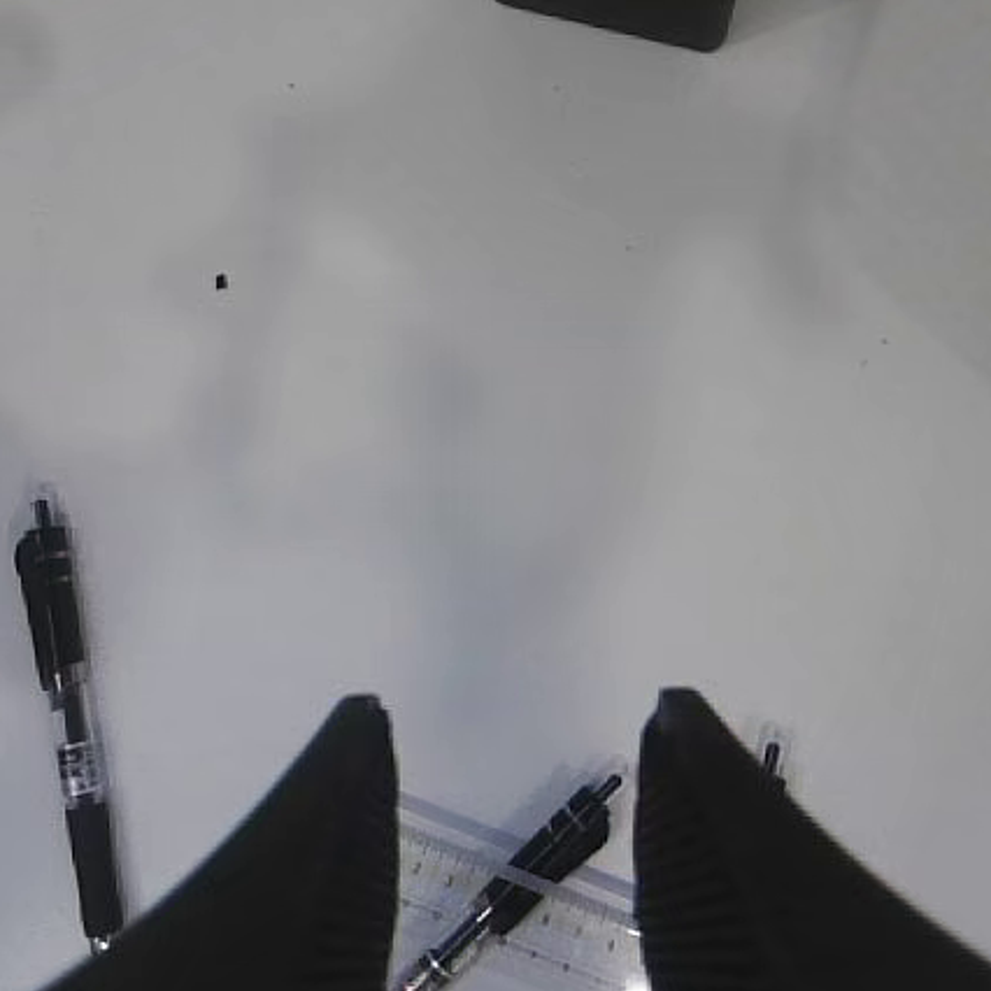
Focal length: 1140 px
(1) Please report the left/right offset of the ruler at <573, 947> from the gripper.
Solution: 0.022 m right
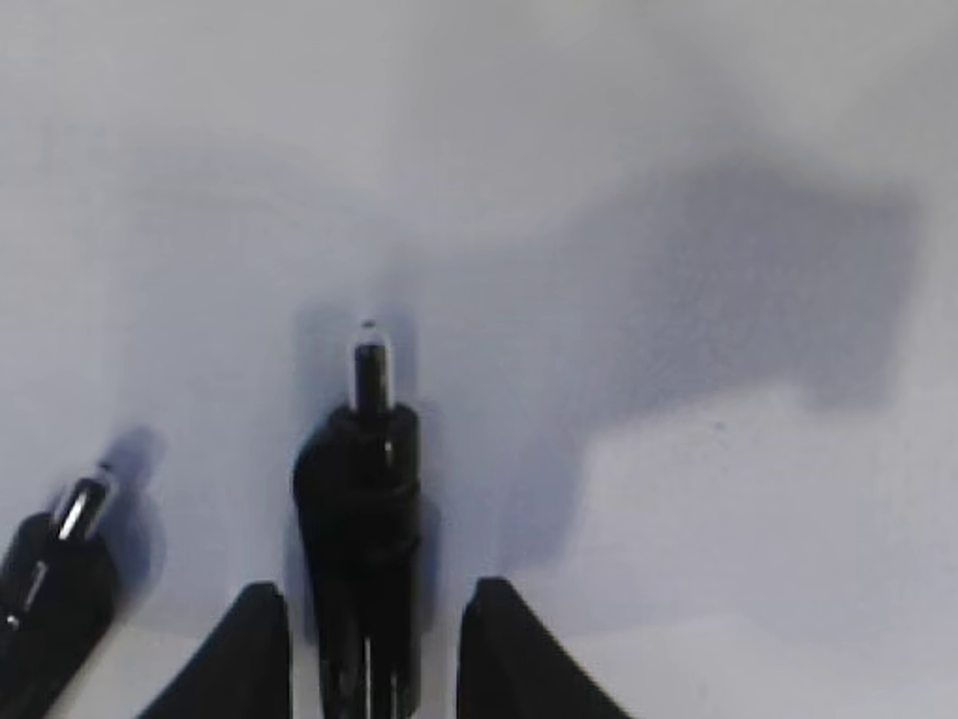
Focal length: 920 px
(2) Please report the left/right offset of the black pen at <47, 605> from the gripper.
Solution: 0.041 m left
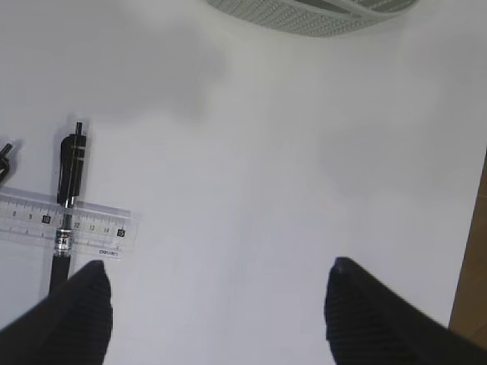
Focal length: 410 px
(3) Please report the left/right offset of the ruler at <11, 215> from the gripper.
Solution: 0.136 m left
